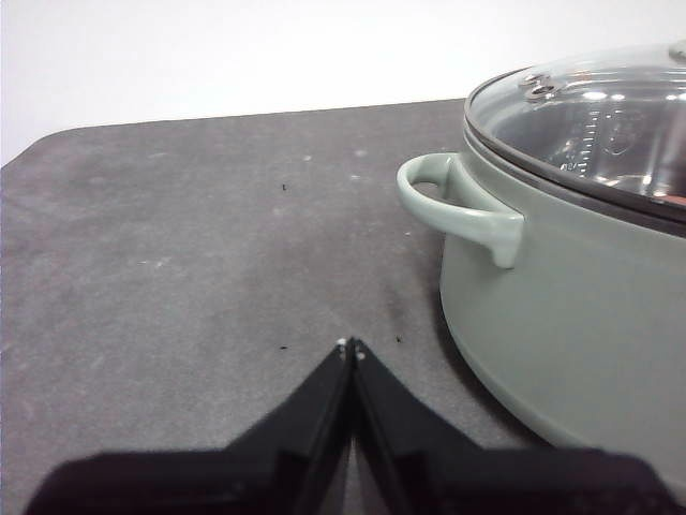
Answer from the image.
- range to the spot at pixel (204, 189) (centimetres): 52.5
- the spot at pixel (215, 206) camera distance (centimetres): 48.8
- nearest pick (the spot at pixel (17, 474), the spot at pixel (118, 472)): spot at pixel (118, 472)
